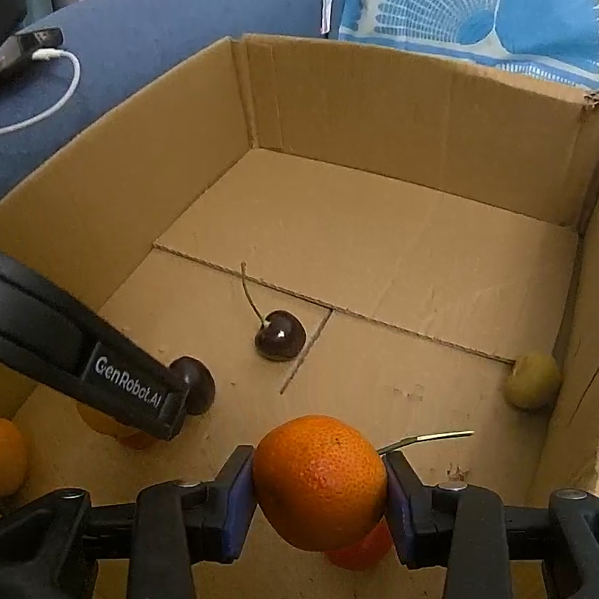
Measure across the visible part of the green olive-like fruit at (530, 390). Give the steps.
Actual size: about 3.0 cm
Opposite edges: (524, 412), (541, 352)
Size in pixels = sqrt((541 - 524)^2 + (412 - 352)^2) = 62 px
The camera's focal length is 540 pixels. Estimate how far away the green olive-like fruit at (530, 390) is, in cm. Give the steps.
Depth = focal length * actual size / size in pixels = 540 * 3.0 / 62 = 26.1 cm
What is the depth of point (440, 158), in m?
0.348
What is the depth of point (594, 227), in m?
0.289
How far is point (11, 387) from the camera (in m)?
0.265
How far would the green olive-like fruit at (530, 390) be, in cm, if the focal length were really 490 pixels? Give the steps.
Depth = focal length * actual size / size in pixels = 490 * 3.0 / 62 = 23.7 cm
